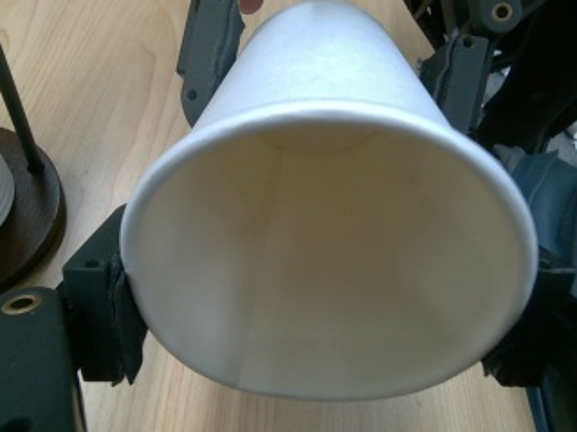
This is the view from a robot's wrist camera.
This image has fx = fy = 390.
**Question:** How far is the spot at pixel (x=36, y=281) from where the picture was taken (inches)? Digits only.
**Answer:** 7.1

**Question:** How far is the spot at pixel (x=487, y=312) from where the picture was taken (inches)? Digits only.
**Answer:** 2.7

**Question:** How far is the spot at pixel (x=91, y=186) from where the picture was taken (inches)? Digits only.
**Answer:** 8.5

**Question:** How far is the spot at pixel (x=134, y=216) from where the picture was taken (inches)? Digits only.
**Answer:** 2.3

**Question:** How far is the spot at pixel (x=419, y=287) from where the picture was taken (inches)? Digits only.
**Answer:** 3.3

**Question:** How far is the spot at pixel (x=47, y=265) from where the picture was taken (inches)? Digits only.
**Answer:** 7.3

